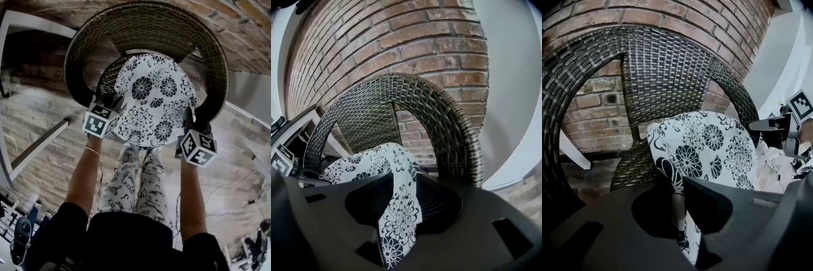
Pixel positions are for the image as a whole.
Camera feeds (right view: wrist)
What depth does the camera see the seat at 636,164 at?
18.6 centimeters
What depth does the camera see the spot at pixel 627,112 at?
18.1 centimeters
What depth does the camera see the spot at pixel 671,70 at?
19.1 centimeters
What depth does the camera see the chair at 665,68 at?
17.9 centimeters
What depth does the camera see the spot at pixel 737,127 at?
24.1 centimeters
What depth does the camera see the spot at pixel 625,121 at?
34.8 centimeters
